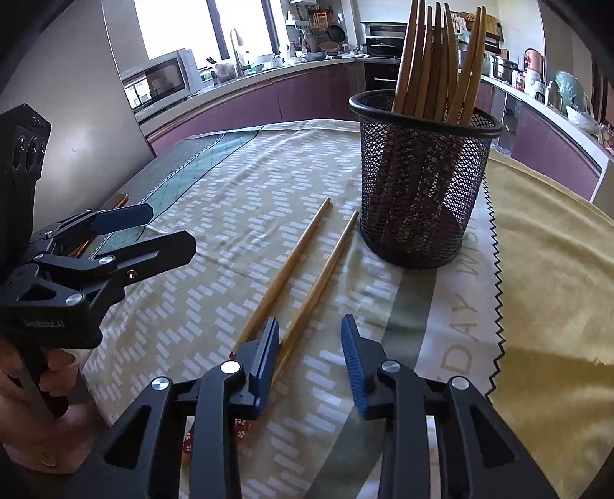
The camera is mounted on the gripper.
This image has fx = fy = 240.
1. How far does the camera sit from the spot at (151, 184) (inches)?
Close to 12.6in.
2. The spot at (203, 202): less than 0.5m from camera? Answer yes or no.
yes
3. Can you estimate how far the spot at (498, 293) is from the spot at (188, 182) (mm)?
Just about 363mm.
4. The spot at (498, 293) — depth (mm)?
It's 120mm away.
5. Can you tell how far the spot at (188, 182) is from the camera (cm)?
28.4cm, roughly.
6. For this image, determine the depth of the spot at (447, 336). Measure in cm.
Roughly 11.0cm from the viewpoint.
